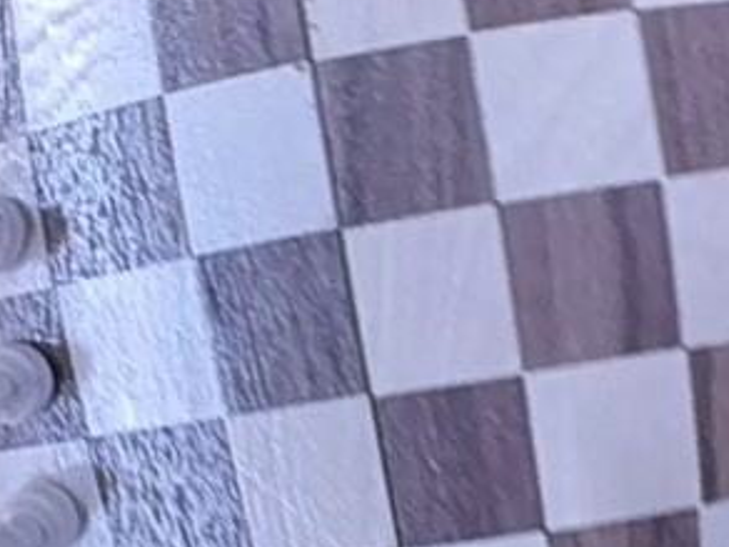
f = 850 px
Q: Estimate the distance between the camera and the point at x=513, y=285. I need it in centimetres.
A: Approx. 14.7 centimetres
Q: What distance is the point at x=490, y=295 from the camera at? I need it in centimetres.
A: Approx. 14.8 centimetres
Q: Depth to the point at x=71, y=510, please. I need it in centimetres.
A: Approx. 16.0 centimetres
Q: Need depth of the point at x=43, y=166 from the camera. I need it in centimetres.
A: Approx. 15.8 centimetres
